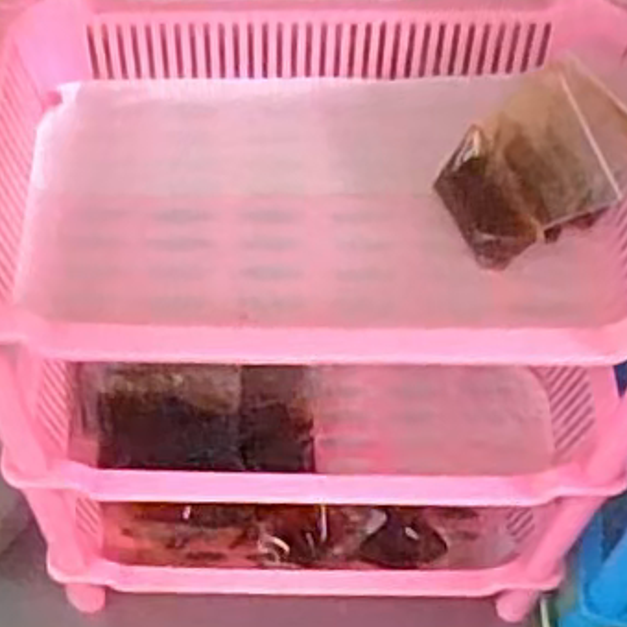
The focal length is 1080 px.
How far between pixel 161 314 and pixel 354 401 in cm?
18.3

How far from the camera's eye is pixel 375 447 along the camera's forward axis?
1.960 feet

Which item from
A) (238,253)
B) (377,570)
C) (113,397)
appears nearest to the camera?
(238,253)

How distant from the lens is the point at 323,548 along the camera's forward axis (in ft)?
2.24

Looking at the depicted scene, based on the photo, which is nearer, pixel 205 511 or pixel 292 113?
pixel 292 113

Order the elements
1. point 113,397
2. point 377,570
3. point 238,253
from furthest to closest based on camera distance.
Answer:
point 377,570 > point 113,397 > point 238,253

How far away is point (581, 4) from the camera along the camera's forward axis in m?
0.51

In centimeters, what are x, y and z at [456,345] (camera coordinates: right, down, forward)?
(5.5, 1.3, 42.5)

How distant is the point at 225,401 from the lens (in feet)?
1.90

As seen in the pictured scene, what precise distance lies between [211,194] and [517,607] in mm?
347

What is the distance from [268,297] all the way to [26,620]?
1.067ft

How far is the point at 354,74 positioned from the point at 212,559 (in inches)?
12.78

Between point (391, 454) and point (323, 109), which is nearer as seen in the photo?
point (323, 109)

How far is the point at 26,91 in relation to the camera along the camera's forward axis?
51.6 cm

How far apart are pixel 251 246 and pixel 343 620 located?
0.30 metres

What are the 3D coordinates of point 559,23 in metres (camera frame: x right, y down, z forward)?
(0.114, -0.136, 0.521)

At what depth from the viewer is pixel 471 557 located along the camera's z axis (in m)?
0.70

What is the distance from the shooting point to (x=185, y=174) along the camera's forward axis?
0.51 metres

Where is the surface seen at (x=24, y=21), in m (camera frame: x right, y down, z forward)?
(-0.136, -0.137, 0.504)

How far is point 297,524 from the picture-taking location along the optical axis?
0.68 m

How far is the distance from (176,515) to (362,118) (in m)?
0.30

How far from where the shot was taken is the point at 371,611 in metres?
0.69
